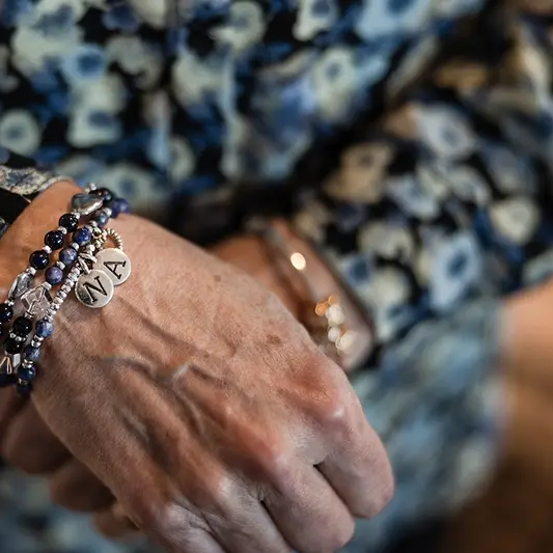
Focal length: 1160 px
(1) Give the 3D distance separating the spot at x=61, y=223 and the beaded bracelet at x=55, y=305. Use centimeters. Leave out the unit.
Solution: 2.6
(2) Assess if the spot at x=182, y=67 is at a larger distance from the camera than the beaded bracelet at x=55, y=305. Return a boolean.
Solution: true
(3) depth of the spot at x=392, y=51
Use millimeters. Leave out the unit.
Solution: 453
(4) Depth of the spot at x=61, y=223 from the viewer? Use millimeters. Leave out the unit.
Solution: 362
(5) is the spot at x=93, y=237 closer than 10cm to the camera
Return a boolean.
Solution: false
